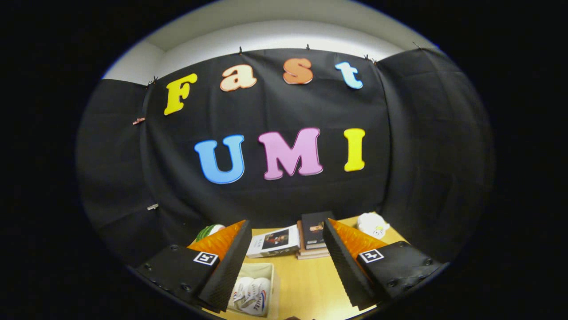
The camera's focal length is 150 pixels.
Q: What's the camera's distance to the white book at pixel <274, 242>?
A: 56.2 cm
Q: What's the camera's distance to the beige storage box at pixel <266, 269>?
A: 32.9 cm
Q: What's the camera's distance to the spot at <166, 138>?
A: 72.0 cm
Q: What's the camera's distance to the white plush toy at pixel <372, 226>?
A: 53.4 cm
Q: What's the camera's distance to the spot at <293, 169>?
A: 85.6 cm
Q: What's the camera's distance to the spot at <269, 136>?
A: 80.1 cm
